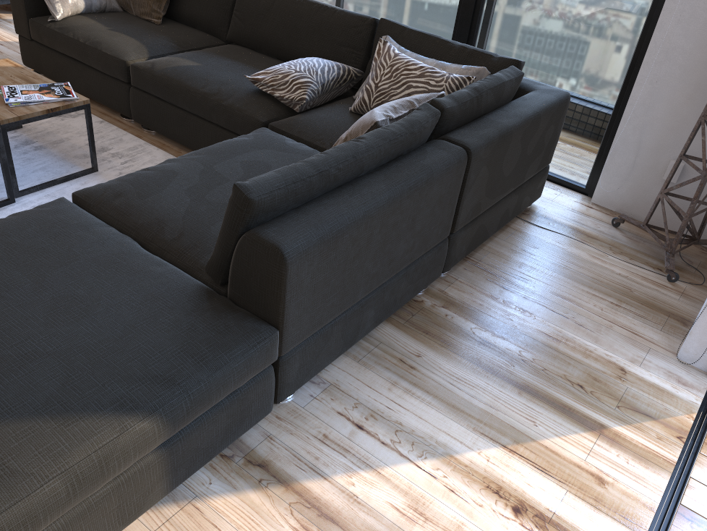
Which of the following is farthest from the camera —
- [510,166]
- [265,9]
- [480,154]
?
[265,9]

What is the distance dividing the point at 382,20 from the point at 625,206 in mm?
1541

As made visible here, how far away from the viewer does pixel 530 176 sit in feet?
9.72

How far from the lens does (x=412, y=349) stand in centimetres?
223

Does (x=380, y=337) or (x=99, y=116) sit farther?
(x=99, y=116)

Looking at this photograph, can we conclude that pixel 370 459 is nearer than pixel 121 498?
No

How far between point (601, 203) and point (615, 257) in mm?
509

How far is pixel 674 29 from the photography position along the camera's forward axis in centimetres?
282

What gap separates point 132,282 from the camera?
177 cm

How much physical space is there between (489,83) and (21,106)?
192cm

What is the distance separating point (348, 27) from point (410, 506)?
243 cm

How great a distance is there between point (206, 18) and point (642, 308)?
2.85 meters

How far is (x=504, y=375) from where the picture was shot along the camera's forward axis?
2178mm

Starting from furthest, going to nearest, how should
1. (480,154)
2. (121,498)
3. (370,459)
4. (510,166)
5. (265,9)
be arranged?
1. (265,9)
2. (510,166)
3. (480,154)
4. (370,459)
5. (121,498)

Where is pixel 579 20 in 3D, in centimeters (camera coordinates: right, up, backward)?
(110, 119, -313)

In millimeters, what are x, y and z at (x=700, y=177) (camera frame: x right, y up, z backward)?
(1448, 367, -2682)

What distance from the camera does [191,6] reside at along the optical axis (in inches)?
151

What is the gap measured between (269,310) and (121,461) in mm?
533

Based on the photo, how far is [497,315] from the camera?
2.45 m

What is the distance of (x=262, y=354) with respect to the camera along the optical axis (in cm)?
168

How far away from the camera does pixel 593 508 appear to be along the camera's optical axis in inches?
69.6

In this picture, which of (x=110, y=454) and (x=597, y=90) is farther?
(x=597, y=90)

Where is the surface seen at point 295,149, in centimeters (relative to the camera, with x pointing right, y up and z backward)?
(-23, 47, -259)
